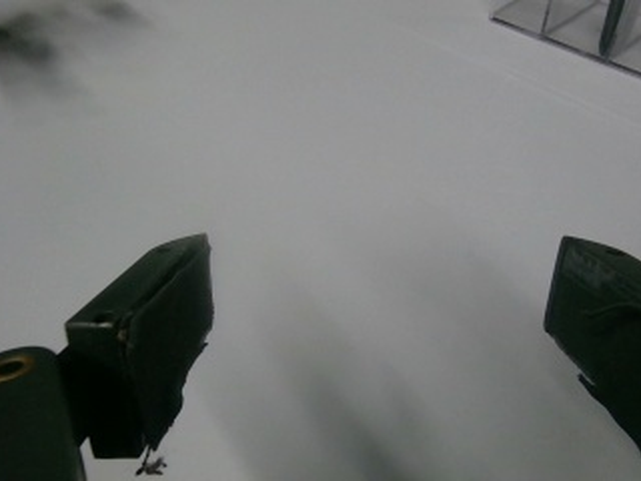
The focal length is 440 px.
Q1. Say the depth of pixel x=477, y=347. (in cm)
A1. 15.2 cm

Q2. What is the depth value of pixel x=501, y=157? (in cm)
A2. 20.6 cm

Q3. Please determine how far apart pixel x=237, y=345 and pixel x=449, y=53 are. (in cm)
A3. 21.6 cm

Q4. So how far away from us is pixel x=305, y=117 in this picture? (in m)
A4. 0.248 m

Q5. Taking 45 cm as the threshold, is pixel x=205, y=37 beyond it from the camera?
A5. no

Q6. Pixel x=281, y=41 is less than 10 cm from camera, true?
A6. no

